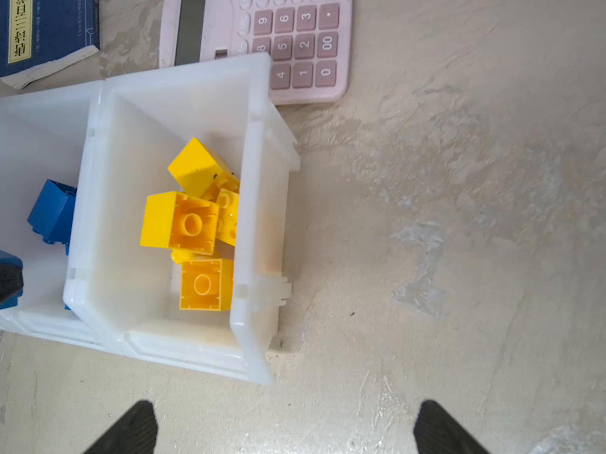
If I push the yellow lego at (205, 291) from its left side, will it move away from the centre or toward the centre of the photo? toward the centre
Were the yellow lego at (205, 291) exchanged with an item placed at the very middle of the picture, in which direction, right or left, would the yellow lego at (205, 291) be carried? right
